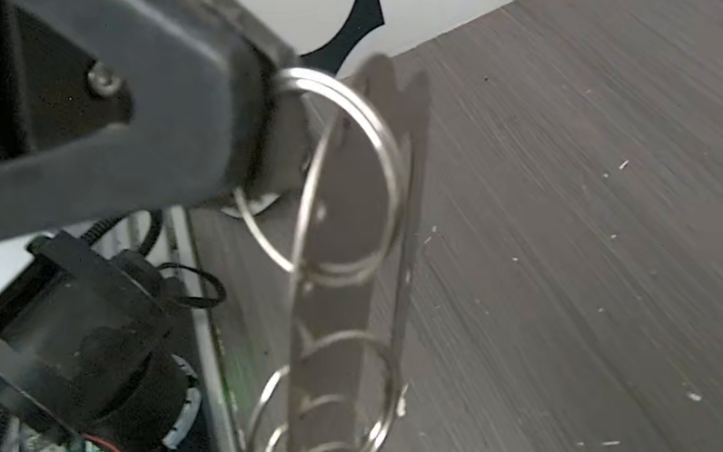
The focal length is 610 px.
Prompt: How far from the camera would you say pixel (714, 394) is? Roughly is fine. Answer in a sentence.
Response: From the viewpoint of this photo, pixel (714, 394) is 36 cm away.

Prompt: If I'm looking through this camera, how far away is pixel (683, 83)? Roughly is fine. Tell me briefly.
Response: The image puts pixel (683, 83) at a depth of 50 cm.

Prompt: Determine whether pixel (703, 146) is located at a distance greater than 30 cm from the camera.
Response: Yes.

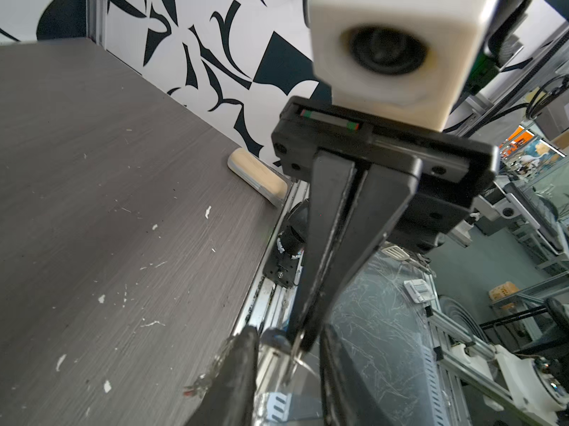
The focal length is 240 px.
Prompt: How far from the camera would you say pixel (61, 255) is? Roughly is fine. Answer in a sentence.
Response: From the viewpoint of this photo, pixel (61, 255) is 35 cm away.

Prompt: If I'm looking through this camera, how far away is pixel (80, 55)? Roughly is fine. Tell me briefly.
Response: The image puts pixel (80, 55) at a depth of 62 cm.

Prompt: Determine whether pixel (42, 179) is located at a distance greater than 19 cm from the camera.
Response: Yes.

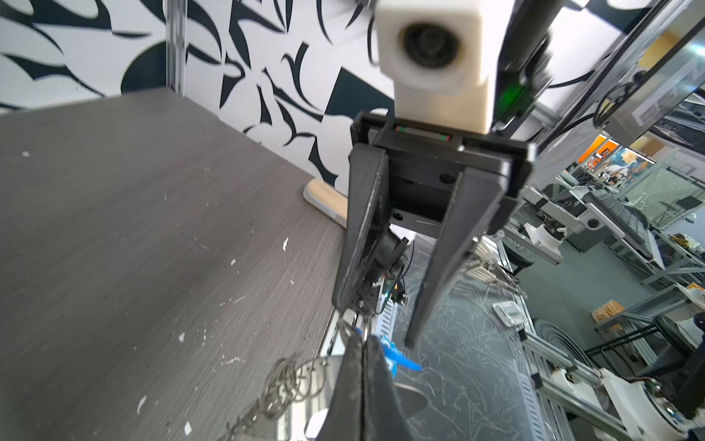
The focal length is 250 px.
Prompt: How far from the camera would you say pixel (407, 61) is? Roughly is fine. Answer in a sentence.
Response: From the viewpoint of this photo, pixel (407, 61) is 8 cm away.

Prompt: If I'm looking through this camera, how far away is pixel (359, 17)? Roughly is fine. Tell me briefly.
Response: The image puts pixel (359, 17) at a depth of 60 cm.

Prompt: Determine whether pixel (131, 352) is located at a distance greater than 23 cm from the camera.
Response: Yes.

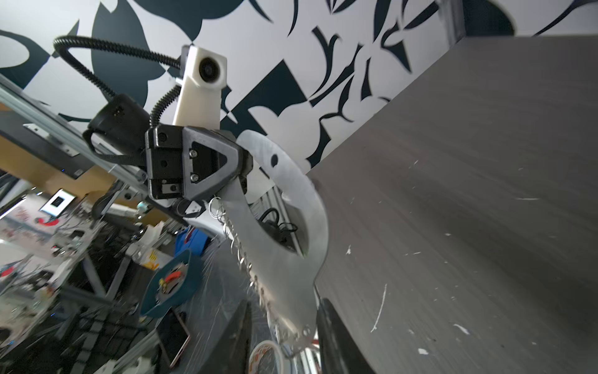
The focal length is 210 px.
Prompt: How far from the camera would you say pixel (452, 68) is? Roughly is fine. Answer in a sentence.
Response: From the viewpoint of this photo, pixel (452, 68) is 58 cm away.

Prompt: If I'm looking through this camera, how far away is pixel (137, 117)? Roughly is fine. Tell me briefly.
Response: The image puts pixel (137, 117) at a depth of 25 cm.

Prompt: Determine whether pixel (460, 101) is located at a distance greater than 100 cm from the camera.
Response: No.

